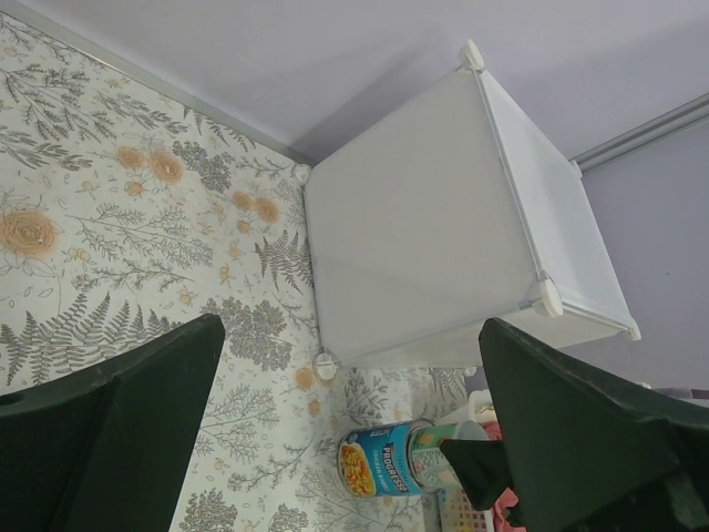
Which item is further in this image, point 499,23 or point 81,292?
point 499,23

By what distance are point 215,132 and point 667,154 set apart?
76.6cm

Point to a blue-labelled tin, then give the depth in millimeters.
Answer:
[388,457], 496 millimeters

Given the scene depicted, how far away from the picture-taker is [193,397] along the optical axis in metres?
0.125

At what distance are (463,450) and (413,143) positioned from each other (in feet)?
1.186

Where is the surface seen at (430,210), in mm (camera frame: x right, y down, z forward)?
(86, -73, 509)

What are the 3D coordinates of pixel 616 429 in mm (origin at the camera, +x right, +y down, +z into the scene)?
(44, 27, 72)

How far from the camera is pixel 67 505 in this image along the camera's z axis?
0.238 feet

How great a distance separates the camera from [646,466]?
0.065 metres

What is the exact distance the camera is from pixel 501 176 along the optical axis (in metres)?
0.456

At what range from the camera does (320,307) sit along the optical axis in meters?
0.609

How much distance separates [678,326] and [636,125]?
361 millimetres

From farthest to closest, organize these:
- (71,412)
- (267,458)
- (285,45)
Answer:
(285,45), (267,458), (71,412)

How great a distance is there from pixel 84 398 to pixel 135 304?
1.281 feet

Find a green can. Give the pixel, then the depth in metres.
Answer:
(441, 451), 0.446 metres

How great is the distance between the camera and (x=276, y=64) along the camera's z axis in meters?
0.566

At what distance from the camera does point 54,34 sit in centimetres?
46.7

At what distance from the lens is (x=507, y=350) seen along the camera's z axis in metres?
0.125

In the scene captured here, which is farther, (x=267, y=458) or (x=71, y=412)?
(x=267, y=458)
